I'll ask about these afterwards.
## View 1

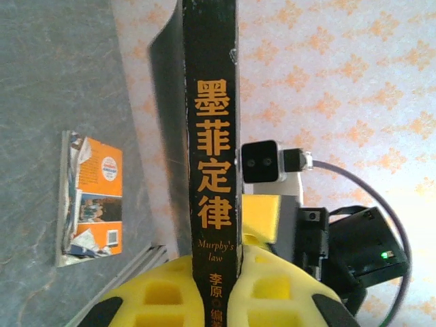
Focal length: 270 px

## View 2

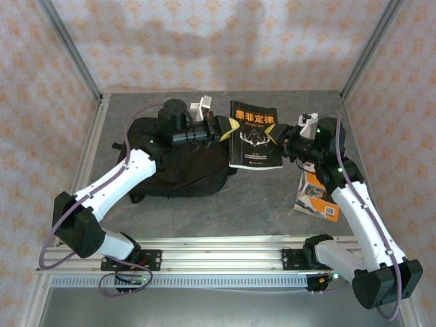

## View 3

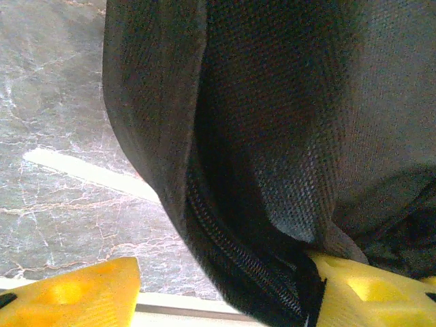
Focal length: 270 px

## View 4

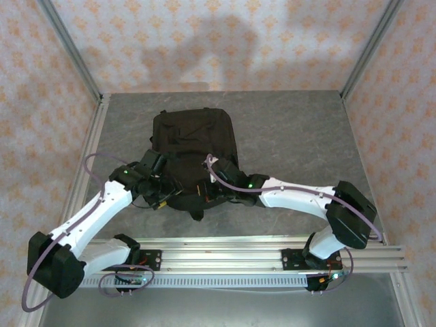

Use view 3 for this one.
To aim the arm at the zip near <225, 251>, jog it 2mm to the right and 12mm up.
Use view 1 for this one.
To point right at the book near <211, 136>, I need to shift 2mm to the left and 49mm up.
